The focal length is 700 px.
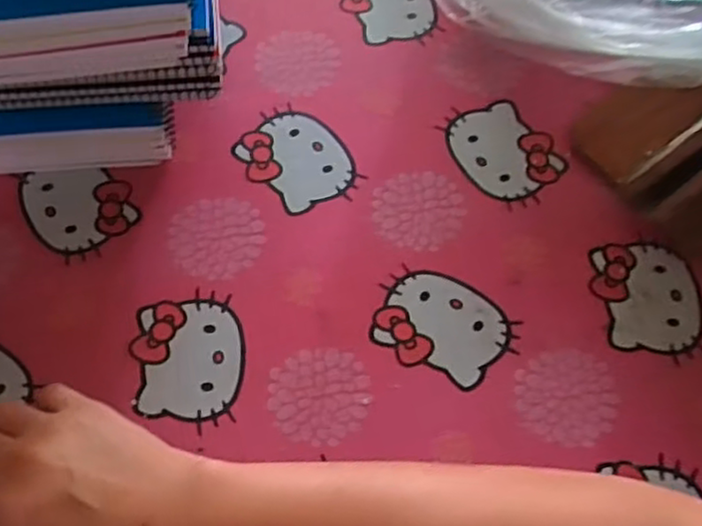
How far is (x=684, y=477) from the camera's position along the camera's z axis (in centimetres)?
47.3

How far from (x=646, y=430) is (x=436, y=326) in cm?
14.5

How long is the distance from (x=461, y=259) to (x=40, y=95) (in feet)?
1.01

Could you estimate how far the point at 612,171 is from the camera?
1.781ft

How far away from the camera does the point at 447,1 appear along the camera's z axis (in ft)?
1.89

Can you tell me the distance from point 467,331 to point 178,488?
0.24m

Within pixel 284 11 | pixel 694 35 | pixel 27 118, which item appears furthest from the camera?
pixel 284 11

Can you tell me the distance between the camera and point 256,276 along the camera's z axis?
0.48 m

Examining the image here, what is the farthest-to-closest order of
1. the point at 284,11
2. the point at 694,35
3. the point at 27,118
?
the point at 284,11 → the point at 694,35 → the point at 27,118

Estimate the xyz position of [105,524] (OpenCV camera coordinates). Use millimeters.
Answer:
(-106, 113, 299)

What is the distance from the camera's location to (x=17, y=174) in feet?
1.60

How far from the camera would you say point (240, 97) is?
1.744ft

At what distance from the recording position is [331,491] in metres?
0.32

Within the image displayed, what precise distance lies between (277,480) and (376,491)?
0.04 m

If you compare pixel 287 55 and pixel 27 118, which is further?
pixel 287 55

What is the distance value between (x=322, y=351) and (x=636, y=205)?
25.0cm

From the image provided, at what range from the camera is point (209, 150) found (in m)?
0.51

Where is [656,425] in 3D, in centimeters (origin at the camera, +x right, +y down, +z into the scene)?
(19.3, 10.3, 47.8)

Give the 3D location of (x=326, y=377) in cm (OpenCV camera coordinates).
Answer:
(-1.7, 7.5, 46.8)

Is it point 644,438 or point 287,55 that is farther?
point 287,55

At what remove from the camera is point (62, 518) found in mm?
295

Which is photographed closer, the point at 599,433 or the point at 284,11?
the point at 599,433

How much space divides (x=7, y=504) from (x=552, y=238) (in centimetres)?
38.9
